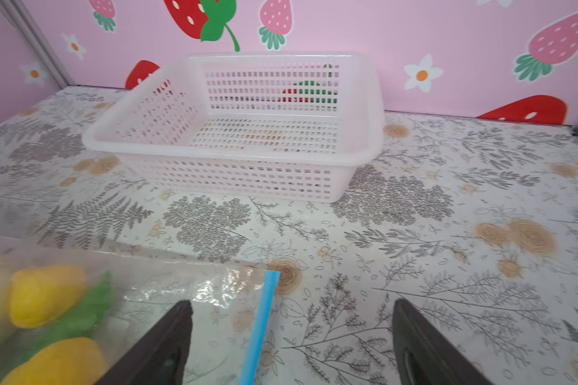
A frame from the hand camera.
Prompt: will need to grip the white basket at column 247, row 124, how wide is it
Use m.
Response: 0.348 m

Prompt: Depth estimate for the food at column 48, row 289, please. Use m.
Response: 0.225 m

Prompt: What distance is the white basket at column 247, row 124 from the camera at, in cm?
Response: 48.1 cm

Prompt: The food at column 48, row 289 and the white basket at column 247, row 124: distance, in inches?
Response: 13.5 in

